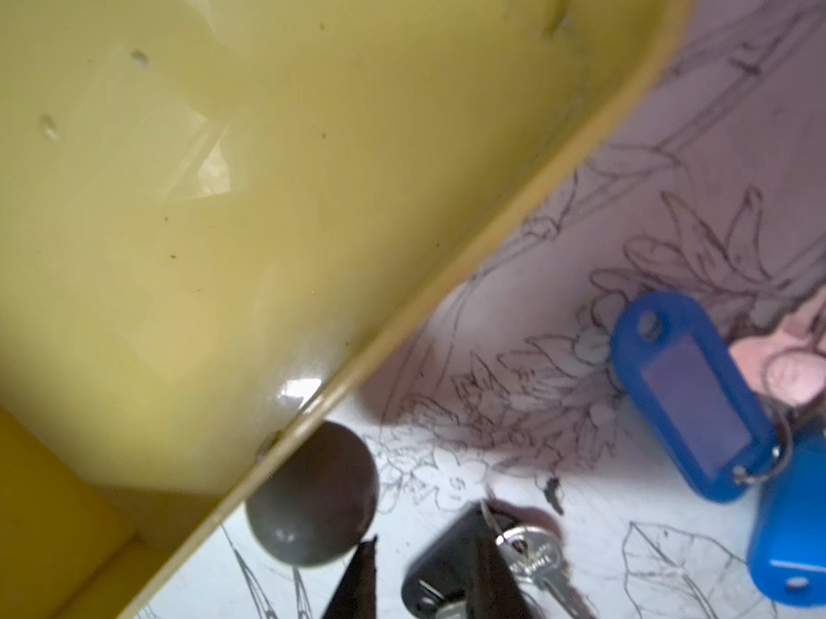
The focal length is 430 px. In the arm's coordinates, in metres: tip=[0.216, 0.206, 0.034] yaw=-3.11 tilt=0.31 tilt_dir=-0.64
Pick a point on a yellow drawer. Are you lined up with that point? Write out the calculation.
Yellow drawer: at (151, 207)
Spot straight below the gripper: (453, 482)
Error right in the picture ≈ -0.079 m
Error up in the picture ≈ 0.070 m
Picture right, in the arm's axes = (cos(yaw), sin(yaw)) = (cos(-3.11), sin(-3.11)) = (-1.000, -0.032)
Picture up, in the arm's axes = (-sin(yaw), cos(yaw)) = (0.032, -1.000)
Move = error right × picture right + error up × picture up = -0.079 × (-1.000, -0.032) + 0.070 × (0.032, -1.000) = (0.081, -0.067) m
New position = tip + move = (0.216, 0.206) + (0.081, -0.067) = (0.297, 0.139) m
Length of the move = √(0.081² + (-0.067)²) = 0.105 m
Lined up (within 0.02 m)? 0.105 ≥ 0.02, so no
